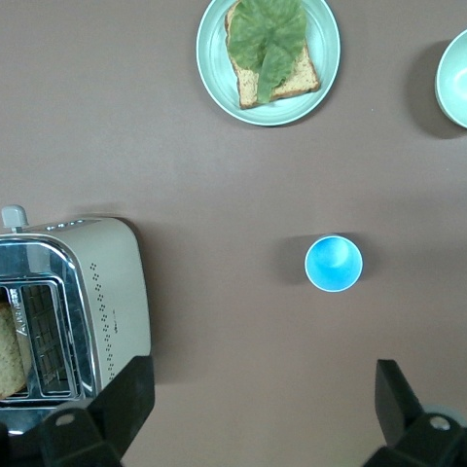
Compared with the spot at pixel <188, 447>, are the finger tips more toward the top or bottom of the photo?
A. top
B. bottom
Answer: A
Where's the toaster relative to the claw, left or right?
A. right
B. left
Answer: B
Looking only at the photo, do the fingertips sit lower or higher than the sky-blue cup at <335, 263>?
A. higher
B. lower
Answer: B
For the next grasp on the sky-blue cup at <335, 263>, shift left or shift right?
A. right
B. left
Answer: A
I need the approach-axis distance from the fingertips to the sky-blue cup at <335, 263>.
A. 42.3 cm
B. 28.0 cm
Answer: A
